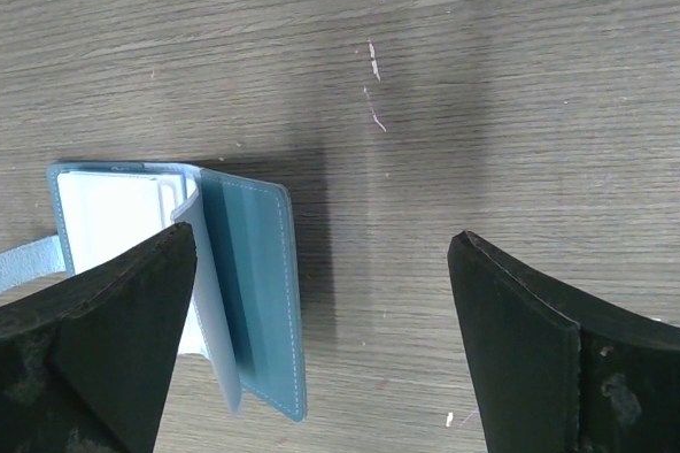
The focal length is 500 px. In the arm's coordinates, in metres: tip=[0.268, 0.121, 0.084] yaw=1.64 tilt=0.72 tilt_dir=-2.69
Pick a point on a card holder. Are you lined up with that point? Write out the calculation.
Card holder: at (248, 284)
Where the gripper would land, going straight down: (376, 185)
Gap right in the image: about -0.044 m
Gap up in the image: about -0.037 m
Image right, in the arm's axes = (cos(yaw), sin(yaw)) = (cos(1.64), sin(1.64)) = (-0.069, 0.998)
Image up, in the arm's axes = (-sin(yaw), cos(yaw)) = (-0.998, -0.069)
Move = gap right * image right + gap up * image up = -0.044 * (-0.069, 0.998) + (-0.037) * (-0.998, -0.069) = (0.040, -0.041) m
Goal = tip + move = (0.268, 0.121) + (0.040, -0.041) = (0.308, 0.080) m
Distance to move = sqrt(0.040^2 + (-0.041)^2) = 0.057 m
Lined up (within 0.02 m)? 0.057 >= 0.02, so no
